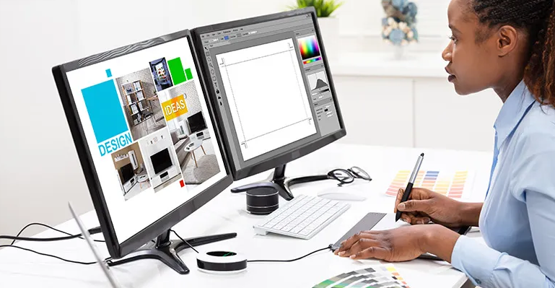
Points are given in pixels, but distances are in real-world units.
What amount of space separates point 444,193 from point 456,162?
13.7 inches

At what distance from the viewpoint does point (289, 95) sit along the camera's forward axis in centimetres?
197

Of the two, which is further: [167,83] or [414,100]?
[414,100]

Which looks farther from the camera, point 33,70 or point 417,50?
point 417,50

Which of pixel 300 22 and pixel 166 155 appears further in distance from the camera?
pixel 300 22

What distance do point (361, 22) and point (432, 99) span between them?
0.69 m

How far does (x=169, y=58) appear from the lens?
1.59 metres

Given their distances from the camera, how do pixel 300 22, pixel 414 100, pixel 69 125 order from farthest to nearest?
pixel 414 100
pixel 300 22
pixel 69 125

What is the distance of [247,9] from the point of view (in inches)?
154

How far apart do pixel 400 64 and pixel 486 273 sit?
7.00 ft

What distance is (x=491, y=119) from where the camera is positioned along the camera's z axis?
3.20m

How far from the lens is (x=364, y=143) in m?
3.43

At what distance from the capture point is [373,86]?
3374 mm

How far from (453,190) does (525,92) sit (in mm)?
634

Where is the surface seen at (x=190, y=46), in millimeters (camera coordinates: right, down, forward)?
(-192, -214, 1684)

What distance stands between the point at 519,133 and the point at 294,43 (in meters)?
0.82

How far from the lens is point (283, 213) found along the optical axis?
1.78m

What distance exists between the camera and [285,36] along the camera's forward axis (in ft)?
6.49

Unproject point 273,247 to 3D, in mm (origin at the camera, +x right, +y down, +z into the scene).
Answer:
(-7, 217, 1605)

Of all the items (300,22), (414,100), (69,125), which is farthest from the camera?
(414,100)

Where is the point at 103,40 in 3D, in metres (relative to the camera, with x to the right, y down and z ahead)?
(-0.59, -0.35, 2.62)

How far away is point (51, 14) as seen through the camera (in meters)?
2.52

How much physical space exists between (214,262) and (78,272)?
28 centimetres
